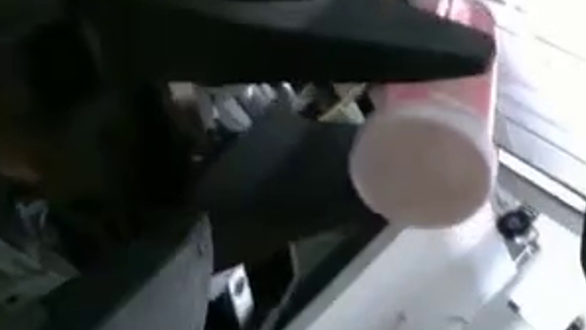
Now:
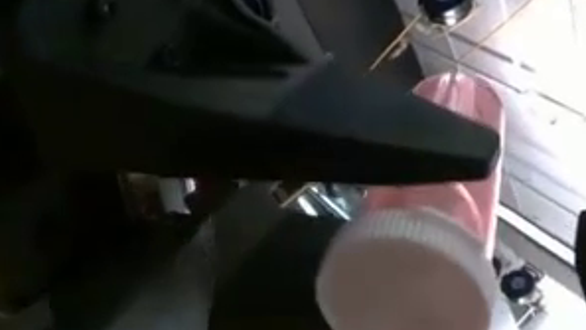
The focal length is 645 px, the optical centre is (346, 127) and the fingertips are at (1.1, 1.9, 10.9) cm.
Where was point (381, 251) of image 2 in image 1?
[406, 129]
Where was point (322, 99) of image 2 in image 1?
[346, 14]
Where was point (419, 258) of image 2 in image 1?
[437, 133]
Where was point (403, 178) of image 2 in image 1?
[418, 75]
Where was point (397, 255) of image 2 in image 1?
[419, 131]
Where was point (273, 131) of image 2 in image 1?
[307, 41]
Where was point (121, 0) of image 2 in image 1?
out of view
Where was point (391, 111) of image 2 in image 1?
[404, 21]
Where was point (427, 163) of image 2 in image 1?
[437, 59]
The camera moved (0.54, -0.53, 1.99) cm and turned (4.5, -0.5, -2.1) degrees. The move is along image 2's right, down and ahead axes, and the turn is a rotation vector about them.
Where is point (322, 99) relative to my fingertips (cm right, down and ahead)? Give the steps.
Match in image 1: (346, 14)
Lens distortion: small
With the camera's turn undone = (346, 14) rotated by (-4.5, 0.5, 2.1) degrees = (355, 66)
Parallax in x = 355 − 322 = 33 px
Pixels from centre = 355 − 346 = 9 px
Depth = (focal length × move right − pixels from centre × move ahead) / parallax = (645 × 0.54 − 9 × 1.99) / 33 = (348.3 − 17.91) / 33 = 330.39 / 33 = 10.0 cm
Right of the camera = (x − centre x) × depth / focal length = (322 − 346) × 10.0 / 645 = -0.4 cm
Down from the camera = (y − centre y) × depth / focal length = (99 − 127) × 10.0 / 645 = -0.4 cm
Offset = (right, down, depth) − fingertips = (-0.4, -0.4, 10.0) − (1.1, 1.9, 10.9) = (-1.5, -2.3, -0.9) cm
Between the fingers? no
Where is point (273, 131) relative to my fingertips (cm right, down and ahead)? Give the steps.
Match in image 1: (307, 41)
Lens distortion: small
With the camera's turn undone = (307, 41) rotated by (-4.5, 0.5, 2.1) degrees = (315, 91)
Parallax in x = 315 − 273 = 42 px
Pixels from centre = 315 − 346 = -31 px
Depth = (focal length × move right − pixels from centre × move ahead) / parallax = (645 × 0.54 − (-31) × 1.99) / 42 = (348.3 − (-61.69)) / 42 = 409.99 / 42 = 9.8 cm
Right of the camera = (x − centre x) × depth / focal length = (273 − 346) × 9.8 / 645 = -1.1 cm
Down from the camera = (y − centre y) × depth / focal length = (131 − 127) × 9.8 / 645 = 0.1 cm
Offset = (right, down, depth) − fingertips = (-1.1, 0.1, 9.8) − (1.1, 1.9, 10.9) = (-2.2, -1.8, -1.1) cm
Between the fingers? no
